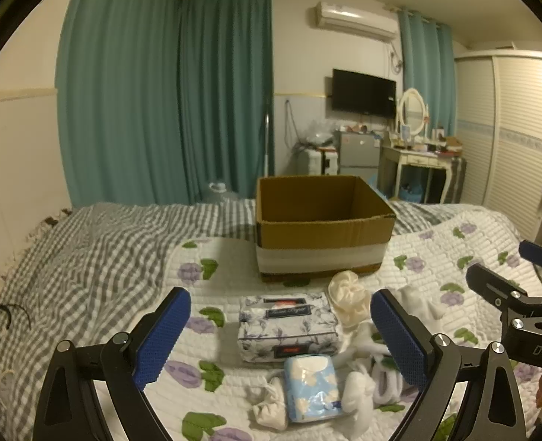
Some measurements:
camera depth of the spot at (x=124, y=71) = 94.0 cm
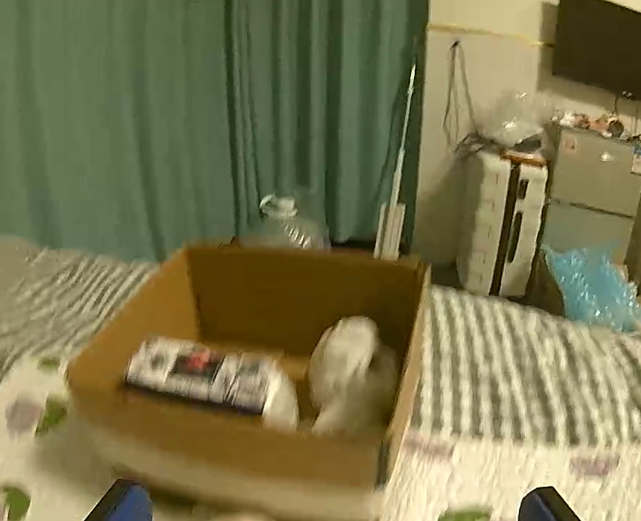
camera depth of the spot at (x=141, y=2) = 136.1 cm
